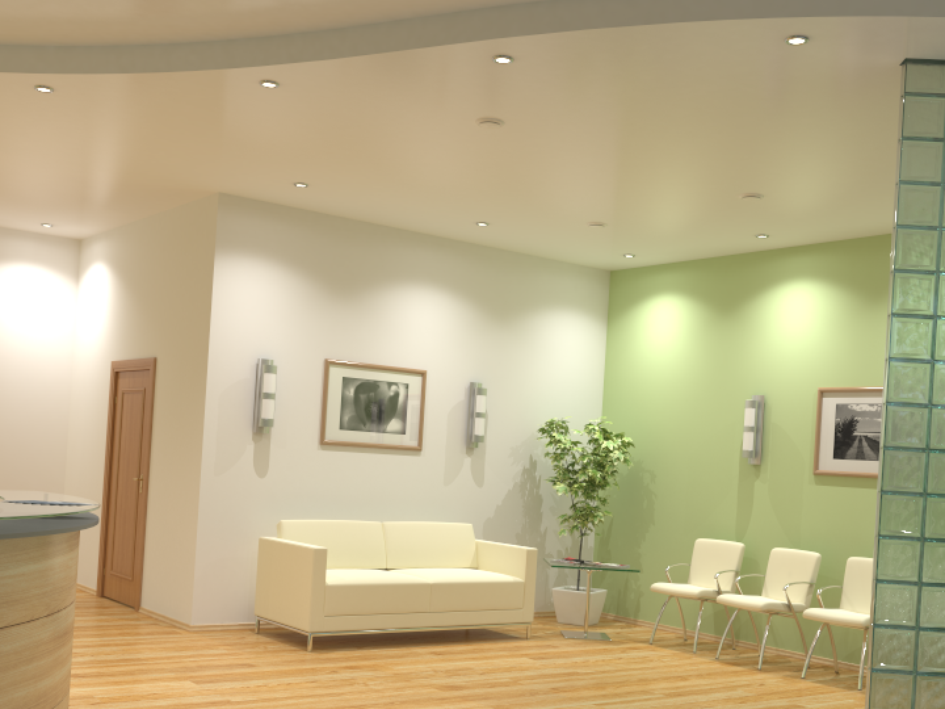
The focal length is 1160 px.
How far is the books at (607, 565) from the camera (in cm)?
978.1
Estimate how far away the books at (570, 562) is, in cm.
988.1
